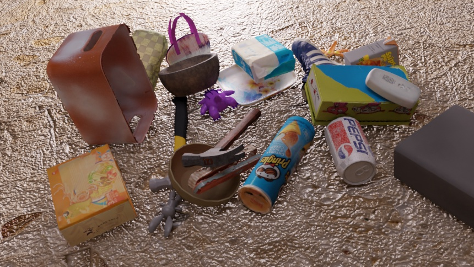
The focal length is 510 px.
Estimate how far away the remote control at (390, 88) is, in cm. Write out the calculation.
Edges: (366, 76), (419, 99)
Real size parallel to the image plane ~ 11.9 cm
Apparent size = sqrt((419 - 366)**2 + (99 - 76)**2) = 58 px
Distance from the camera = focal length * real size / apparent size = 510 * 11.9 / 58 = 104.6 cm
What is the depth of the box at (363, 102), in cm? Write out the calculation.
Edges: (307, 101), (418, 101)
Real size parallel to the image plane ~ 24.2 cm
Apparent size = 418 - 307 = 111 px
Distance from the camera = focal length * real size / apparent size = 510 * 24.2 / 111 = 111.2 cm
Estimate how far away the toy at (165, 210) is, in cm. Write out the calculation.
Edges: (175, 190), (150, 233)
Real size parallel to the image plane ~ 10.0 cm
Apparent size = sqrt((175 - 150)**2 + (233 - 190)**2) = 50 px
Distance from the camera = focal length * real size / apparent size = 510 * 10.0 / 50 = 102.0 cm
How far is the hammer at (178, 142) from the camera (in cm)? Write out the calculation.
Edges: (184, 96), (157, 191)
Real size parallel to the image plane ~ 23.5 cm
Apparent size = sqrt((184 - 157)**2 + (191 - 96)**2) = 99 px
Distance from the camera = focal length * real size / apparent size = 510 * 23.5 / 99 = 121.1 cm
